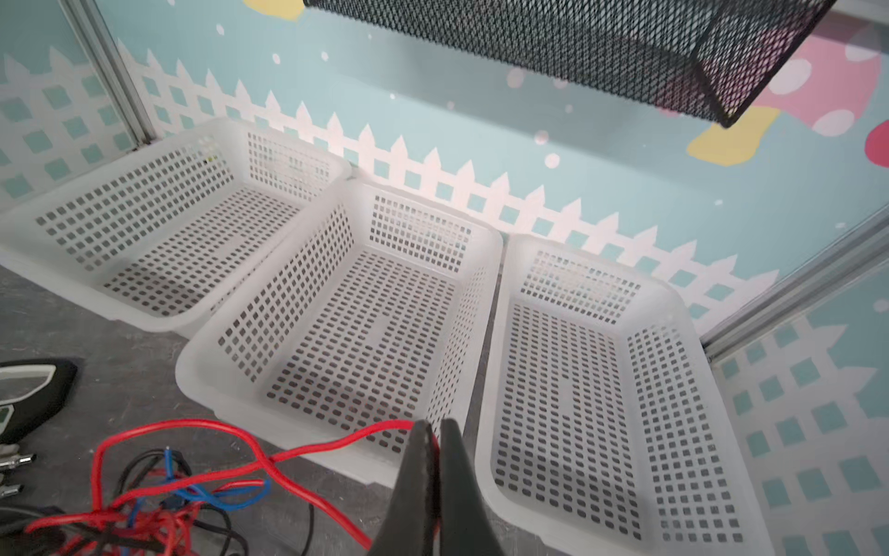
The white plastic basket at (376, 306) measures 27 centimeters across.
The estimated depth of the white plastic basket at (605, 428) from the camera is 41 centimeters.
